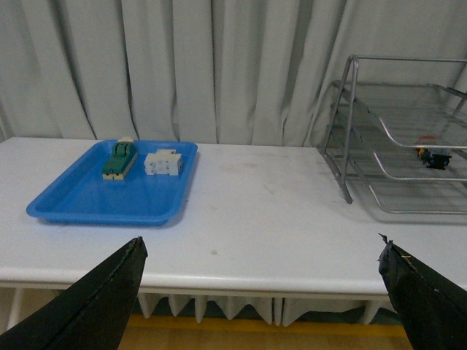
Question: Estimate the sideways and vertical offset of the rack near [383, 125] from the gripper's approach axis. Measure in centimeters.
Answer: right: 22.9 cm, down: 8.6 cm

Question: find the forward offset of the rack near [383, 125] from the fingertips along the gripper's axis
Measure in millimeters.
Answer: 361 mm

